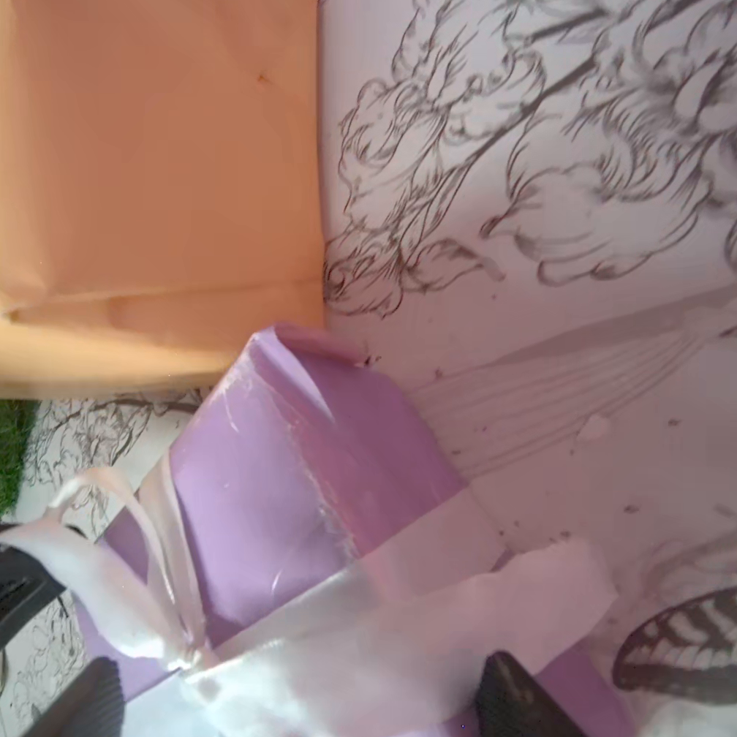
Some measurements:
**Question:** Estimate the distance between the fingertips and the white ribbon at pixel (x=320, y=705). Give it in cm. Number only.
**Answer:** 0.9

